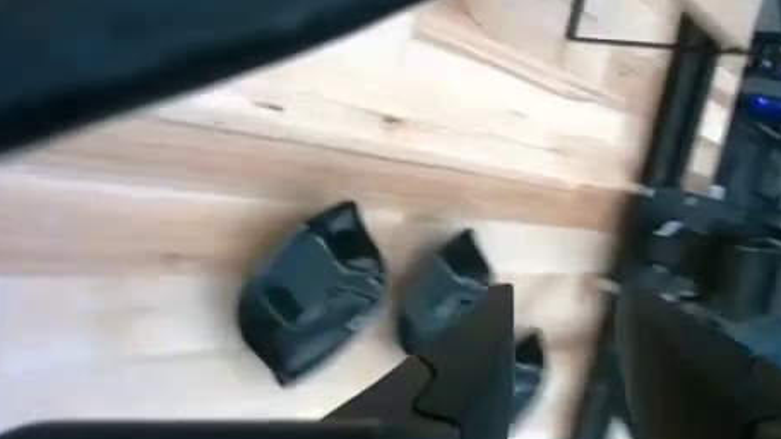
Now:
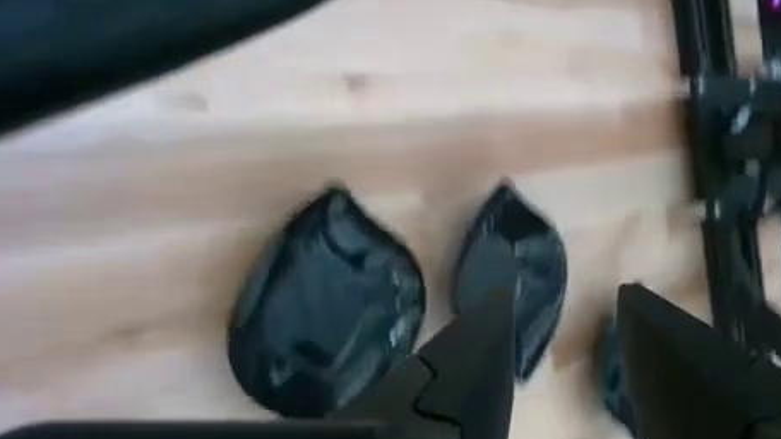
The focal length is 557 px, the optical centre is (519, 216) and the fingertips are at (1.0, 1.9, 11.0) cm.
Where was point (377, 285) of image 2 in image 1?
[354, 280]
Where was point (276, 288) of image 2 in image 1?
[283, 261]
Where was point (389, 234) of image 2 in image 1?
[373, 243]
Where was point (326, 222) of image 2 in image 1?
[334, 224]
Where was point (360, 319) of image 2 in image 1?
[332, 301]
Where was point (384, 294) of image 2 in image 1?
[358, 288]
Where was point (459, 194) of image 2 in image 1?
[432, 225]
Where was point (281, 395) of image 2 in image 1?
[262, 339]
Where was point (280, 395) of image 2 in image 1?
[261, 339]
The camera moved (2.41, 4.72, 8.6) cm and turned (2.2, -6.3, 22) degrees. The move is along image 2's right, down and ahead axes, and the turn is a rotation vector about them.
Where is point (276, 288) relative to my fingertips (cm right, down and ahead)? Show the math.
Same point in image 1: (283, 261)
Lens distortion: small
Corrected for the turn = (283, 261) rotated by (-2.2, 6.3, -22) degrees = (386, 351)
Disparity in x = 386 − 276 = 110 px
Pixels from centre = 386 − 519 = -133 px
Depth = (focal length × move right − pixels from centre × move ahead) / disparity = (557 × 2.41 − (-133) × 8.6) / 110 = (1342.37 − (-1143.8)) / 110 = 2486.17 / 110 = 22.6 cm
Right of the camera = (x − centre x) × depth / focal length = (276 − 519) × 22.6 / 557 = -9.9 cm
Down from the camera = (y − centre y) × depth / focal length = (288 − 216) × 22.6 / 557 = 2.9 cm
From the fingertips = (right, down, depth) − fingertips = (-9.9, 2.9, 22.6) − (1.0, 1.9, 11.0) = (-10.9, 1.0, 11.6) cm
Between the fingers? no
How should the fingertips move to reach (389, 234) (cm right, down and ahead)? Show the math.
Same point in image 1: (373, 243)
Lens distortion: small
Corrected for the turn = (373, 243) rotated by (-2.2, 6.3, -22) degrees = (459, 304)
Disparity in x = 459 − 389 = 70 px
Pixels from centre = 459 − 519 = -60 px
Depth = (focal length × move right − pixels from centre × move ahead) / disparity = (557 × 2.41 − (-60) × 8.6) / 70 = (1342.37 − (-516)) / 70 = 1858.37 / 70 = 26.5 cm
Right of the camera = (x − centre x) × depth / focal length = (389 − 519) × 26.5 / 557 = -6.2 cm
Down from the camera = (y − centre y) × depth / focal length = (234 − 216) × 26.5 / 557 = 0.9 cm
From the fingertips = (right, down, depth) − fingertips = (-6.2, 0.9, 26.5) − (1.0, 1.9, 11.0) = (-7.2, -1.0, 15.5) cm
Between the fingers? no
